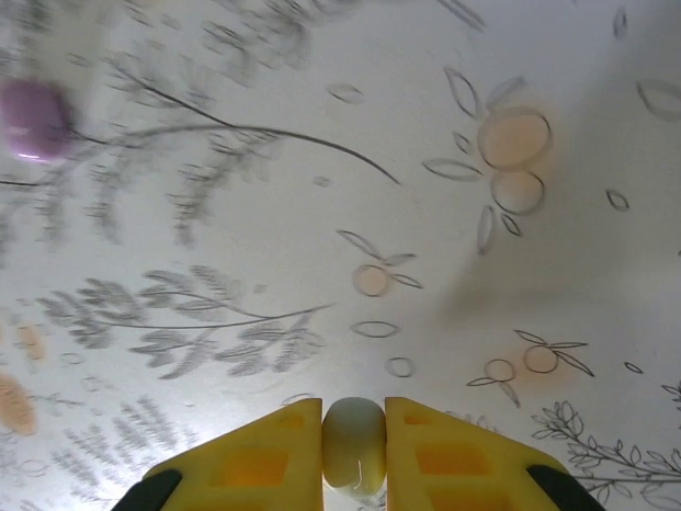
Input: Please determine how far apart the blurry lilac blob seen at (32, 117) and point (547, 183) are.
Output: 126 mm
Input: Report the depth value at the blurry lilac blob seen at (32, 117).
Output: 112 mm
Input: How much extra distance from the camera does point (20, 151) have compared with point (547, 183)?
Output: 34 mm
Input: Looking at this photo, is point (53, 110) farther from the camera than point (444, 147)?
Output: yes
